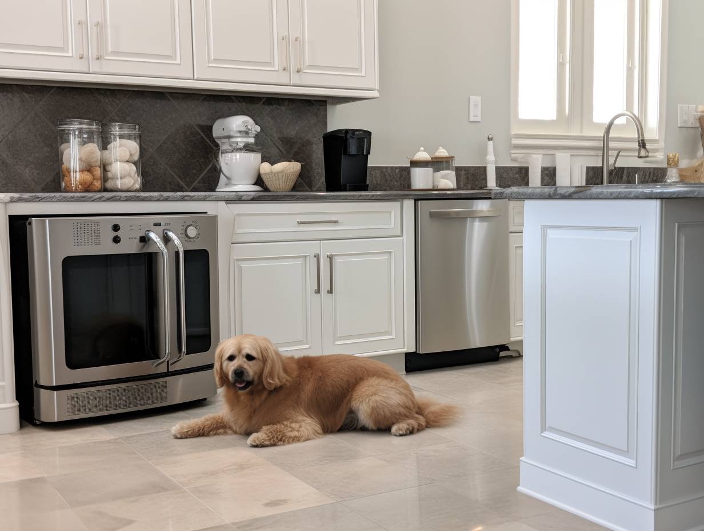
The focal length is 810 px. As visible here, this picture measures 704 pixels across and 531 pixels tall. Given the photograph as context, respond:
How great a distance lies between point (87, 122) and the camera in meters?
3.35

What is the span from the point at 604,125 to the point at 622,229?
3.46m

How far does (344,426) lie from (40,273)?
1.19 meters

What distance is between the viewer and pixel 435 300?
3.83 metres

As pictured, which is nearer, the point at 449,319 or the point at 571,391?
the point at 571,391

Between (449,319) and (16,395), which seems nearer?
(16,395)

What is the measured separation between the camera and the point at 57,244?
2.84 m

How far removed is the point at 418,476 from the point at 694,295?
36.4 inches

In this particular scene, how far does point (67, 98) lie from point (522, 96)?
2601 millimetres

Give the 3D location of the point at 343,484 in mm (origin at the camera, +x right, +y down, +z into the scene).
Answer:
(-23, 611, 2258)

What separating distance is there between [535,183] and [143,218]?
8.36 ft

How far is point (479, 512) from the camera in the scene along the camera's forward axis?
2.02 meters

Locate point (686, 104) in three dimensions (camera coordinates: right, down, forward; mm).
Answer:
(2218, -1067, 5359)

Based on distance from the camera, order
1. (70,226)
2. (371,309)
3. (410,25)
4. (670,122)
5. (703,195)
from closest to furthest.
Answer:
(703,195) < (70,226) < (371,309) < (410,25) < (670,122)

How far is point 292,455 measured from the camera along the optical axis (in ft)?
8.36

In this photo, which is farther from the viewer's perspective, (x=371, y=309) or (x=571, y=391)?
(x=371, y=309)

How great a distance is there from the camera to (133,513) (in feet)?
6.70

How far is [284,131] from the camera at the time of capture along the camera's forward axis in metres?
4.06

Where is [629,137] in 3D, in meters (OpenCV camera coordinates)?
(1.78, -0.82, 5.19)

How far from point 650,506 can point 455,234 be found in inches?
85.0

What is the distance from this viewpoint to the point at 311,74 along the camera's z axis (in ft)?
12.3

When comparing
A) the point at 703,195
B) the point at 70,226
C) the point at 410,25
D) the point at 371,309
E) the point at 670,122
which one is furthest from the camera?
the point at 670,122

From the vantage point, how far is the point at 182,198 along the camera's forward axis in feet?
10.4
